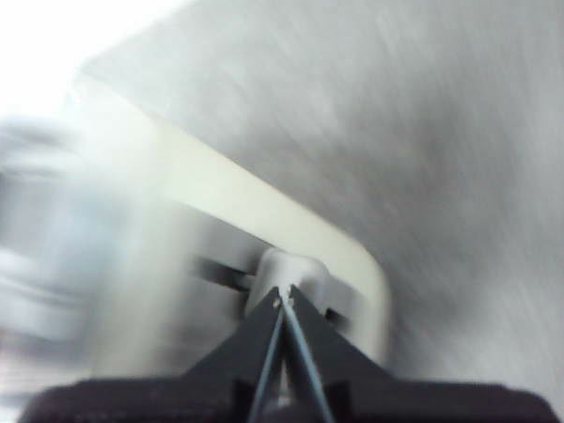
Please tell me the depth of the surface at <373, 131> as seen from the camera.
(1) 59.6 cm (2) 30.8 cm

2

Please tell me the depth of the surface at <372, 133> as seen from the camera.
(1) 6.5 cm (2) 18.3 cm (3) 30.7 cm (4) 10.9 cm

3

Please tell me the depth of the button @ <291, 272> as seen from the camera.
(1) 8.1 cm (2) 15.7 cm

2

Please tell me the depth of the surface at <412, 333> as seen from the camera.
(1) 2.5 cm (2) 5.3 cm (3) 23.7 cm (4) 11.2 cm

3

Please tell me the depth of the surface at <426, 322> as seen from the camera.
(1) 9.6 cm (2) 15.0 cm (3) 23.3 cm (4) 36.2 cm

3

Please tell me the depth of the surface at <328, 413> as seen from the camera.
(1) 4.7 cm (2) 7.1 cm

2

